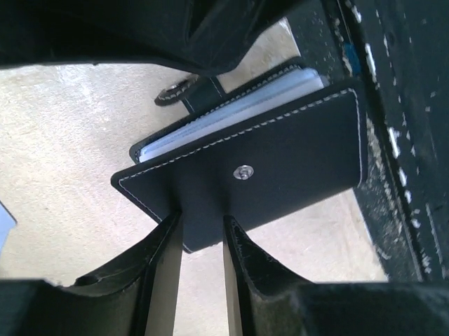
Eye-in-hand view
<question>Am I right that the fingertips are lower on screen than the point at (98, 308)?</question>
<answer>No.</answer>
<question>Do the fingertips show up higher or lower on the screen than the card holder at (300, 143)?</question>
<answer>Lower.</answer>
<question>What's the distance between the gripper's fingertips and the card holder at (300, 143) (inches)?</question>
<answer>2.3 in.</answer>
